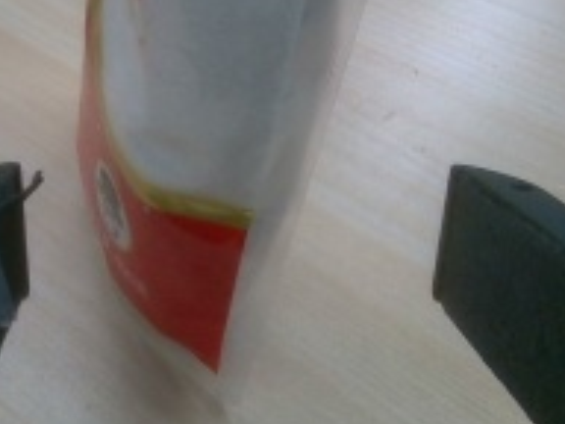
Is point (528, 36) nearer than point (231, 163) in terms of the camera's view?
No

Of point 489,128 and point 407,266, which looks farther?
point 489,128

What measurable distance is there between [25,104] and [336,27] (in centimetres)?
15.5

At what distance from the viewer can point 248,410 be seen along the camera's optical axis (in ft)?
0.523

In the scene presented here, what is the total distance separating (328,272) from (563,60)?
0.174 meters

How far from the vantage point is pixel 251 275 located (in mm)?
130

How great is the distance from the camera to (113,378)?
156 mm

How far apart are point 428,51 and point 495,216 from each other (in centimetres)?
20.6

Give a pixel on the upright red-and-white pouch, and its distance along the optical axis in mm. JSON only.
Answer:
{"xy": [213, 72], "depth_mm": 98}

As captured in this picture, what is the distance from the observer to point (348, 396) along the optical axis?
0.554ft

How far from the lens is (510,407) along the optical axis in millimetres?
178

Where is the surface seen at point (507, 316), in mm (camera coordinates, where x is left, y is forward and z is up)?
(-29, 92, -14)

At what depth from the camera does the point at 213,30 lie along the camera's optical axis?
0.093 metres

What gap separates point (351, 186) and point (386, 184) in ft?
0.043

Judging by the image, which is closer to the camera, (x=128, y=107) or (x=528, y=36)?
(x=128, y=107)

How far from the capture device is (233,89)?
0.099 metres

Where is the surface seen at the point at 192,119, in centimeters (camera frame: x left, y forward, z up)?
(1.5, 10.5, 1.5)

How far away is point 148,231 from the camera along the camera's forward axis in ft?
0.418
